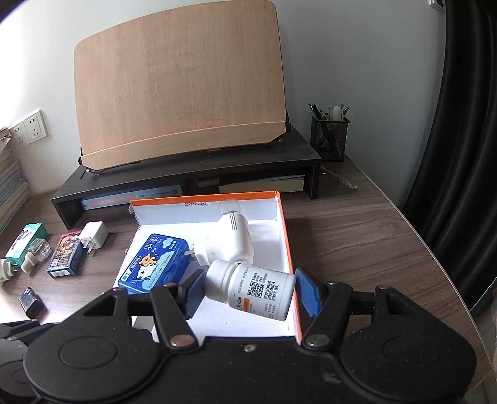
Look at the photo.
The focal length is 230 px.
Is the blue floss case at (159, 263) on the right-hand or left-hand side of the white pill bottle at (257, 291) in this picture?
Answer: left
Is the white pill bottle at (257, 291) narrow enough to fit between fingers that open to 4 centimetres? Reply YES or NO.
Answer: YES
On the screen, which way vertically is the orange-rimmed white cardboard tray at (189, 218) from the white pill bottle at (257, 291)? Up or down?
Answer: up
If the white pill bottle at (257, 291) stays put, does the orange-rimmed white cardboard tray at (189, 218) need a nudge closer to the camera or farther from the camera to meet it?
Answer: closer
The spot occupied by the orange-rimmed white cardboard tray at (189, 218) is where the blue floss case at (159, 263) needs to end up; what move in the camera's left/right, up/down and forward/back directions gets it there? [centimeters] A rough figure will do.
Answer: right 1, then up 5, then forward 9
